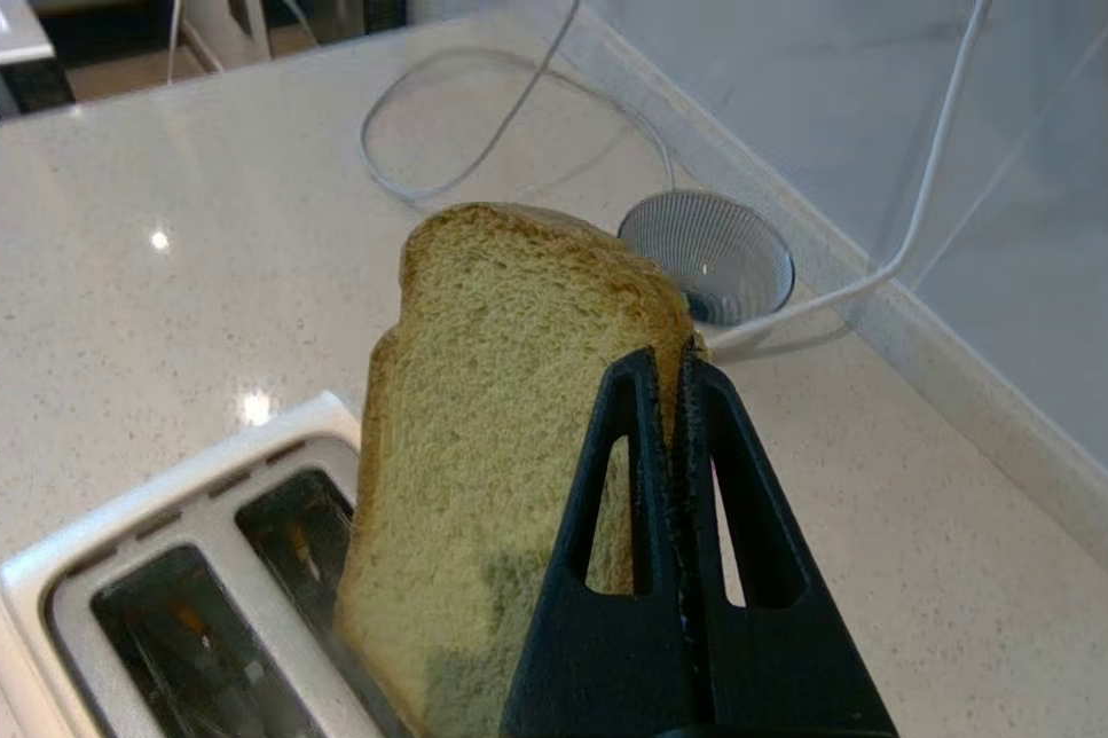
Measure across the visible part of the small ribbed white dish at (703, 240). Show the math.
Actual span ~ 11.0 cm
Opposite edges: (659, 192), (772, 314)
Apparent span = sqrt((772 - 659)**2 + (314 - 192)**2) = 166 px
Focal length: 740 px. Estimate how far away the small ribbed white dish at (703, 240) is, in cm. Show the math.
Distance = focal length * actual span / apparent span = 740 * 11.0 / 166 = 49.0 cm
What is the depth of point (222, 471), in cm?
22.1
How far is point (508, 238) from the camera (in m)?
0.137
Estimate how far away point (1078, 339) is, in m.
0.429
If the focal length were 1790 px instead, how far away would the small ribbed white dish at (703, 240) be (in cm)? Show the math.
Distance = focal length * actual span / apparent span = 1790 * 11.0 / 166 = 118.6 cm
